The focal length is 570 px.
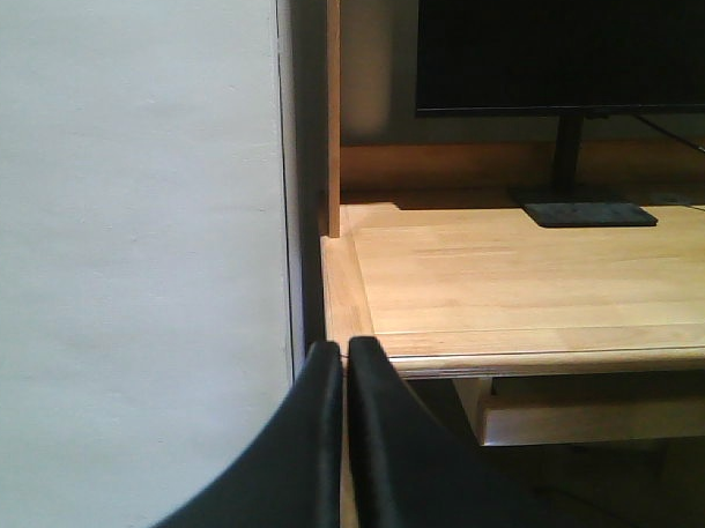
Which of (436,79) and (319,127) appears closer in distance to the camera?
(436,79)

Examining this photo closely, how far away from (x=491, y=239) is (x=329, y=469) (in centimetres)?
74.5

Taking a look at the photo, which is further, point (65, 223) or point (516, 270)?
point (65, 223)

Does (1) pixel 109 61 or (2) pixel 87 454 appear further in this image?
(2) pixel 87 454

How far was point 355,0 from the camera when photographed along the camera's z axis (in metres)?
0.93

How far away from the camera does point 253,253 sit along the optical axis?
795 millimetres

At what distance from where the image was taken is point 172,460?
93.4 centimetres

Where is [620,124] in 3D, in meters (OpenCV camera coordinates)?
(0.479, -0.251, 1.035)

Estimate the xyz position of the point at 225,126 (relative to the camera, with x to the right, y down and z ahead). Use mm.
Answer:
(-161, -175, 720)

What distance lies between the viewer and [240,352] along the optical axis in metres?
0.86

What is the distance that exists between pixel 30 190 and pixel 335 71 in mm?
425

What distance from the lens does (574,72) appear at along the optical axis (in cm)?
81.7

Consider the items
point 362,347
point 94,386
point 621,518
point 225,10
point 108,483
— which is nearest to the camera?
point 362,347

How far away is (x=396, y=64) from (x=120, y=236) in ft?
1.75

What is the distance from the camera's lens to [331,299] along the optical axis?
2.063 ft

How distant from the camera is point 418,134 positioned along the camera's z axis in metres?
1.02

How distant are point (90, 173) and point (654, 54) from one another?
2.603ft

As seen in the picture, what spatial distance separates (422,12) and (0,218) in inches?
24.56

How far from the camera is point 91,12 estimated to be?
65.7 centimetres

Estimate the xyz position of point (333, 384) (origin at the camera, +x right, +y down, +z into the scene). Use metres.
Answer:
(-0.003, 0.020, 0.097)

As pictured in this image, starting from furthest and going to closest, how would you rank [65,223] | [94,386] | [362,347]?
[94,386], [65,223], [362,347]

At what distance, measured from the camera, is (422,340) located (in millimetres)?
560

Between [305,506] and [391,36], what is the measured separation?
0.98 m
